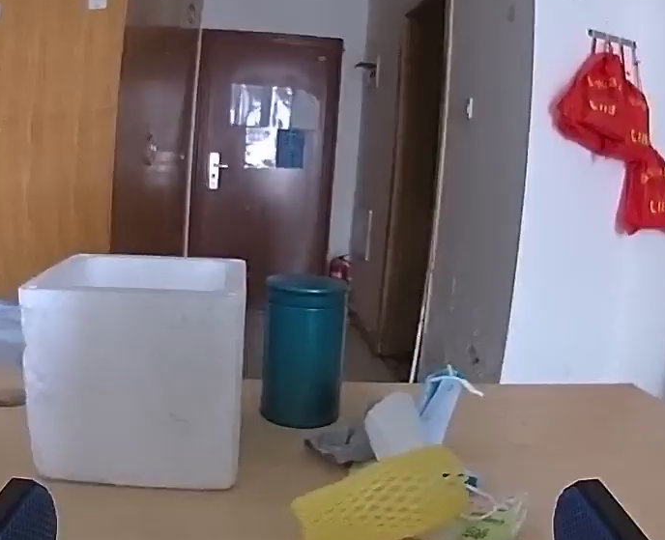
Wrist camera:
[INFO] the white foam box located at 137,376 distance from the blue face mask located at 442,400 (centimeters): 25.7
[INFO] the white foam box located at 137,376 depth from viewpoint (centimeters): 41.8
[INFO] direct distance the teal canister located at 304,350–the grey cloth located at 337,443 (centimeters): 10.4
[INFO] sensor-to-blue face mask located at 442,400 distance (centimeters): 50.4
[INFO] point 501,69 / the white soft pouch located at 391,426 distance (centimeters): 181.6
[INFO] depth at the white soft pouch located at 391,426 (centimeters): 47.1
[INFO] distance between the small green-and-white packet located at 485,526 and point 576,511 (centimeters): 33.1
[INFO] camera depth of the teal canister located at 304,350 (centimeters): 58.2
